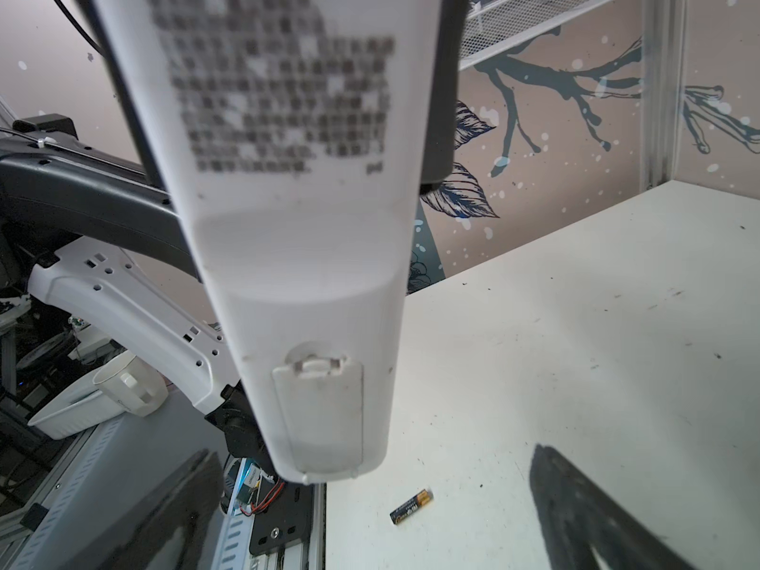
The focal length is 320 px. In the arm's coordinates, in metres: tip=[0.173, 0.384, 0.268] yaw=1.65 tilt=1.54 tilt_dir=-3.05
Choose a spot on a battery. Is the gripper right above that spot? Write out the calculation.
Battery: pixel (423, 497)
Spot straight below the gripper: (372, 462)
Offset right in the image ≈ -0.036 m, after correcting for the viewing angle (in raw pixels, the point is right of the landing spot)
Offset up in the image ≈ 0.126 m, after correcting for the viewing angle (in raw pixels, the point is below the landing spot)
Image right, in the arm's axes = (cos(yaw), sin(yaw)) = (cos(1.65), sin(1.65)) = (-0.079, 0.997)
Image up, in the arm's axes = (-sin(yaw), cos(yaw)) = (-0.997, -0.079)
Move = offset right × image right + offset up × image up = -0.036 × (-0.079, 0.997) + 0.126 × (-0.997, -0.079) = (-0.123, -0.046) m
New position = tip + move = (0.173, 0.384) + (-0.123, -0.046) = (0.050, 0.338) m
Distance to move = √((-0.123)² + (-0.046)²) = 0.131 m
Lined up (within 0.02 m)? 0.131 ≥ 0.02, so no
